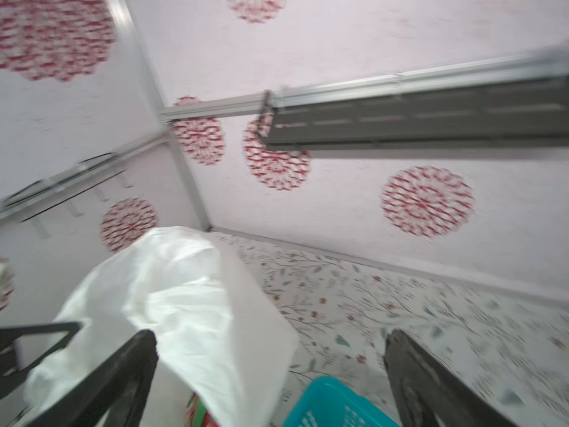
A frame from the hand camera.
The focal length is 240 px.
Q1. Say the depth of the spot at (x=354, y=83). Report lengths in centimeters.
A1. 45.1 cm, roughly.

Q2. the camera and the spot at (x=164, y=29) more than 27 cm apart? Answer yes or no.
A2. yes

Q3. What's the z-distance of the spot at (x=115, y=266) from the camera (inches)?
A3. It's 12.4 in away.

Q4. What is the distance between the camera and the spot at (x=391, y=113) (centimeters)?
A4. It's 41.9 cm away.

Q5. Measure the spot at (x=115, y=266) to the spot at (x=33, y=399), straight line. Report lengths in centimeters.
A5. That's roughly 14.4 cm.

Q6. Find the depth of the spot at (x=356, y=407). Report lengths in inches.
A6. Close to 12.8 in.

